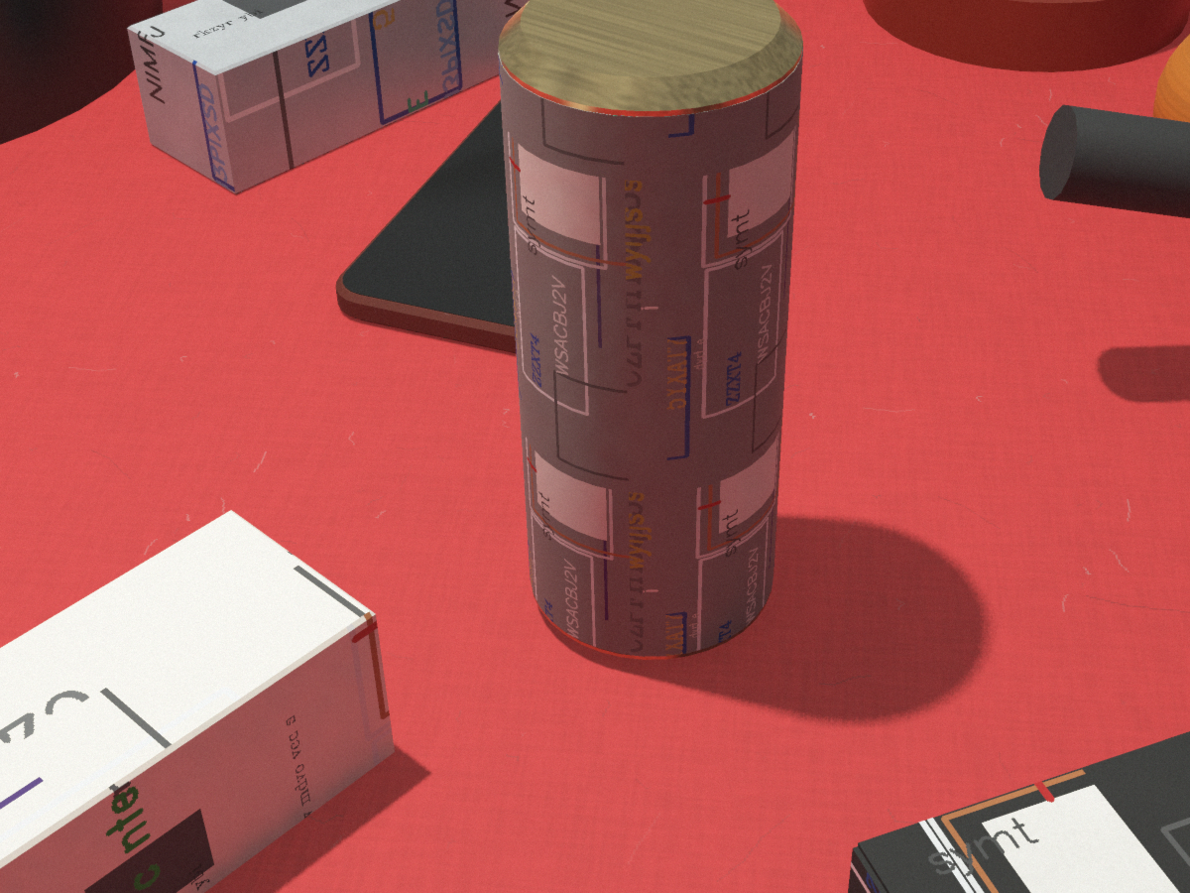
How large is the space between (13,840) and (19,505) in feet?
0.470

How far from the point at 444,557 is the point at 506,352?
80 mm

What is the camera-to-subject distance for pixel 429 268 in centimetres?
47.6

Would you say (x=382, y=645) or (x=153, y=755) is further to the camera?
(x=382, y=645)

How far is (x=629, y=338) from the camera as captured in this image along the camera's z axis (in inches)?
12.39

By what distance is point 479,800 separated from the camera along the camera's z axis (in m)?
0.342

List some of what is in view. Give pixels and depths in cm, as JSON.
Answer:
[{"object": "can", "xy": [651, 309], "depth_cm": 31.0}]

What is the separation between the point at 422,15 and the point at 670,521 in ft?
0.857

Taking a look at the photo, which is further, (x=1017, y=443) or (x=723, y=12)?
(x=1017, y=443)

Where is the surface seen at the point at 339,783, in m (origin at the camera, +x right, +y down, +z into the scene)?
(-0.049, 0.065, 0.342)

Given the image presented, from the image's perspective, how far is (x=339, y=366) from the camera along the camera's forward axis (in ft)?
1.493

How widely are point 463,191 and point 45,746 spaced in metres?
0.246

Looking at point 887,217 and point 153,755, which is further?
point 887,217

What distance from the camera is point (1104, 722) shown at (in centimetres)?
35.4

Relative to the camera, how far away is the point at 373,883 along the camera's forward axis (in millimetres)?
327

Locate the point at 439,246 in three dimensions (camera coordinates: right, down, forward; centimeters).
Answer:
(-4.3, -5.5, 48.4)

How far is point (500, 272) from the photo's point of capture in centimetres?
47.3

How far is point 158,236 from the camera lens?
507 mm
